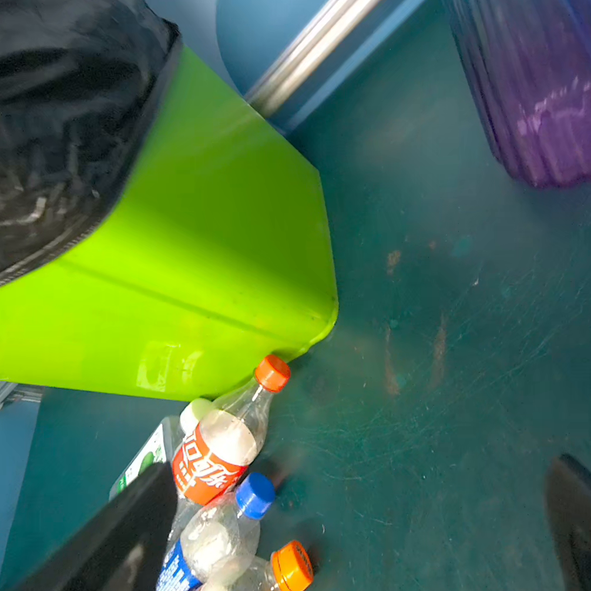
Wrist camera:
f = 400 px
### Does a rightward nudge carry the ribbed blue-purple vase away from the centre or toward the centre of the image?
away from the centre

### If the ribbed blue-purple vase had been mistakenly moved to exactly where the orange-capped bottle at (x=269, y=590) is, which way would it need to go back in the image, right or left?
right

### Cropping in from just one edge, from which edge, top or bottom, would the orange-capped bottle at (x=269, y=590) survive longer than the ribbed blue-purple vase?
top

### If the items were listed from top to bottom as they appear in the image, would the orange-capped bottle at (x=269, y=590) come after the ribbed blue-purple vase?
yes

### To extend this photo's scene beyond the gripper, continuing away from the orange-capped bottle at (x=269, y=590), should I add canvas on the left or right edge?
right

